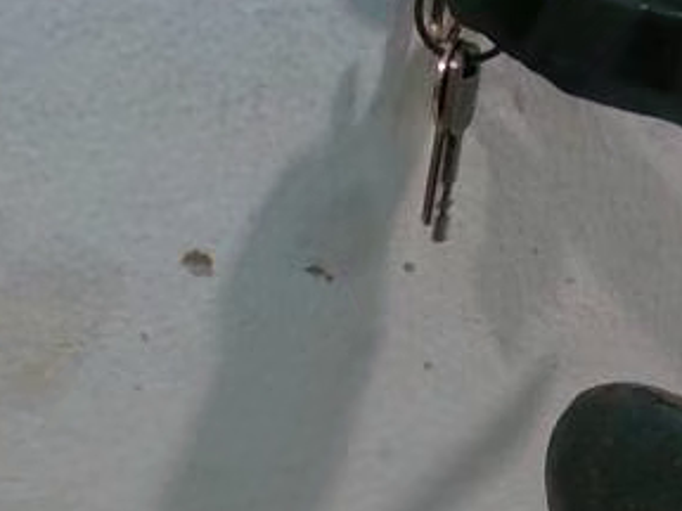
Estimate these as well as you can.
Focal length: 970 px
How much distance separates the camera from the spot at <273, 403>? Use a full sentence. In camera coordinates, the spot at <273, 403> has a depth of 11.4 in.
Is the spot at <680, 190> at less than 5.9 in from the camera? No
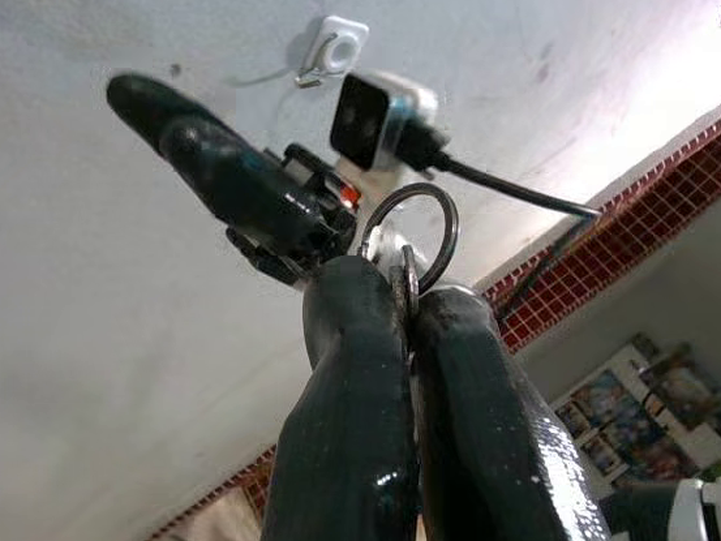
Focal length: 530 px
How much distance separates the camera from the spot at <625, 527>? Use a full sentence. In camera coordinates, the spot at <625, 527> has a depth of 11.3 in.
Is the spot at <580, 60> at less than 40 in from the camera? Yes
